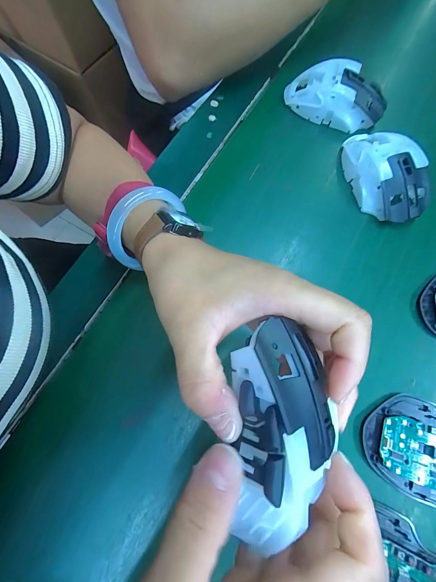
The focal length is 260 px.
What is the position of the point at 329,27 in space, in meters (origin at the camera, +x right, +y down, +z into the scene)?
(0.141, -0.335, 0.334)

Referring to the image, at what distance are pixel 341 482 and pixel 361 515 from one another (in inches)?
0.50

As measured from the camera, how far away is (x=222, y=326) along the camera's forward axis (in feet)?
0.416

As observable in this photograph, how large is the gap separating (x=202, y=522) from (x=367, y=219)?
0.304 metres

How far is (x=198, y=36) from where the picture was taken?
0.275 metres

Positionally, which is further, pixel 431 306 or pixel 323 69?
pixel 323 69

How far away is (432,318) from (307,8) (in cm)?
41.6

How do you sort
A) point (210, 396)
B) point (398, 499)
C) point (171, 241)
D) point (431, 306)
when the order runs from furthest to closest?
point (431, 306)
point (398, 499)
point (171, 241)
point (210, 396)

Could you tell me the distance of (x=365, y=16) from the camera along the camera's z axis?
32.5cm

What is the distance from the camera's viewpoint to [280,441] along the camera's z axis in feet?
0.342

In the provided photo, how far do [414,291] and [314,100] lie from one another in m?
0.240

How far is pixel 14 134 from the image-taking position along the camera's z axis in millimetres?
185

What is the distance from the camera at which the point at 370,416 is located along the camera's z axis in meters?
0.228

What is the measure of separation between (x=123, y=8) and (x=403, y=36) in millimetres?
407

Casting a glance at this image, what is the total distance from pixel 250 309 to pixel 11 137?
0.207 metres

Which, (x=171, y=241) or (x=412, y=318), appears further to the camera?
(x=412, y=318)

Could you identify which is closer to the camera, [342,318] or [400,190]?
[342,318]

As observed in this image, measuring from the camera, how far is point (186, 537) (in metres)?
0.093

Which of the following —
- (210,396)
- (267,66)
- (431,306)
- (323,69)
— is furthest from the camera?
(267,66)

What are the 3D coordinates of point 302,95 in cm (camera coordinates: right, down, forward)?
(9.9, -23.0, 31.0)

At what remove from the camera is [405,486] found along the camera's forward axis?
0.212 meters

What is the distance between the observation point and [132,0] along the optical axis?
0.268 m

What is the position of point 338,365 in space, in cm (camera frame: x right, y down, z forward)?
(5.6, 3.5, 12.3)
